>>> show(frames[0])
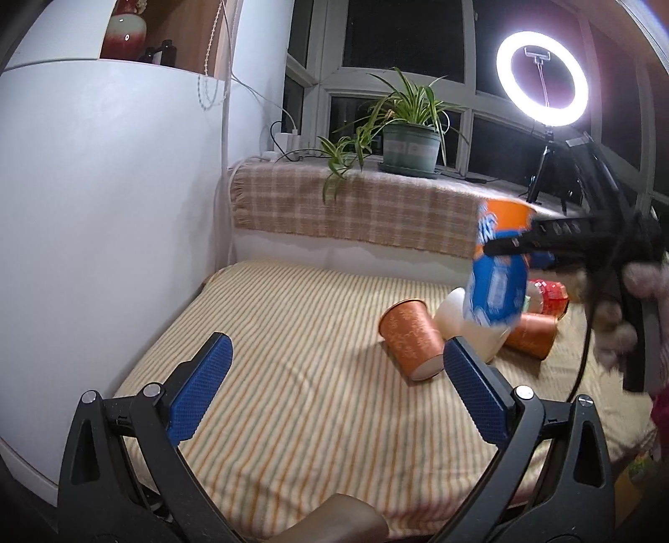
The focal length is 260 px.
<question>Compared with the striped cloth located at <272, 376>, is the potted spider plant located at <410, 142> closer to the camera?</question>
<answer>nope</answer>
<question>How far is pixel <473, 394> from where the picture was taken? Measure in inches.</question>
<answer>3.0</answer>
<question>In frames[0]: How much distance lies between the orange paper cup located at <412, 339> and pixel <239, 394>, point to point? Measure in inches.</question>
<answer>7.8</answer>
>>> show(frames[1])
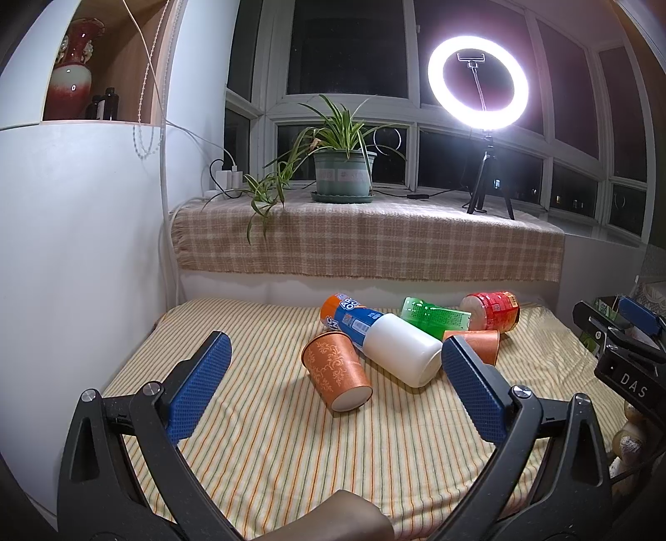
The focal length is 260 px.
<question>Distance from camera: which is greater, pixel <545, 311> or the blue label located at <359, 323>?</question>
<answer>pixel <545, 311></answer>
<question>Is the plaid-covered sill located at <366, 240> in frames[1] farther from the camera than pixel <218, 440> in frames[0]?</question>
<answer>yep</answer>
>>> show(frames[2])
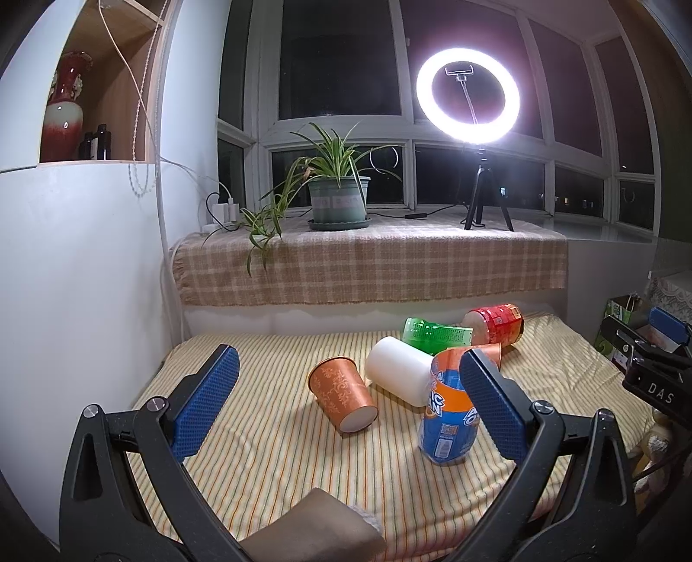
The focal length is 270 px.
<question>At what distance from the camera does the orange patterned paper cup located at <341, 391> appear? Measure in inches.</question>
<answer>11.4</answer>
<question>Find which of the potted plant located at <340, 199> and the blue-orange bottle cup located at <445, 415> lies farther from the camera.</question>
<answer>potted plant</answer>
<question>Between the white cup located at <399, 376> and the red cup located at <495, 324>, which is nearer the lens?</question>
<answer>white cup</answer>
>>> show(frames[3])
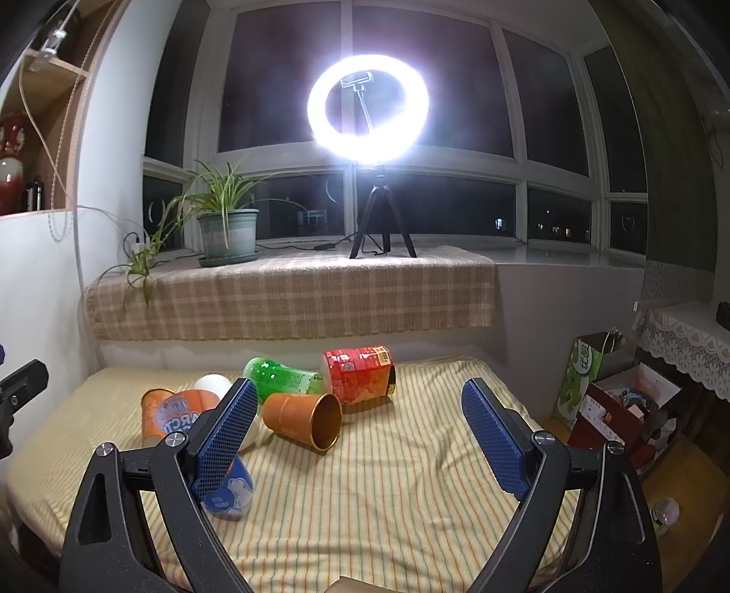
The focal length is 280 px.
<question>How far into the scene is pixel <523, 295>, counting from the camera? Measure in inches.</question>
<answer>20.7</answer>
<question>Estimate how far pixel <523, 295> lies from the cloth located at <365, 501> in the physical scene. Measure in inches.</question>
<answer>19.7</answer>
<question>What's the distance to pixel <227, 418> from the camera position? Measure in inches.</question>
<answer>3.3</answer>
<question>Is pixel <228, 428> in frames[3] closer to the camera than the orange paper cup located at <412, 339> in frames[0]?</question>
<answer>yep</answer>
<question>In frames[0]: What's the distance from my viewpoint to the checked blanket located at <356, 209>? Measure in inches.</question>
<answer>18.6</answer>
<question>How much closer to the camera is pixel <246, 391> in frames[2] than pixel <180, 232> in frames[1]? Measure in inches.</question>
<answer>4.8</answer>
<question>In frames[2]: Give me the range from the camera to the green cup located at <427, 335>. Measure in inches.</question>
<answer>16.0</answer>
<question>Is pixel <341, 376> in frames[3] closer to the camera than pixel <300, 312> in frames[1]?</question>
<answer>yep</answer>
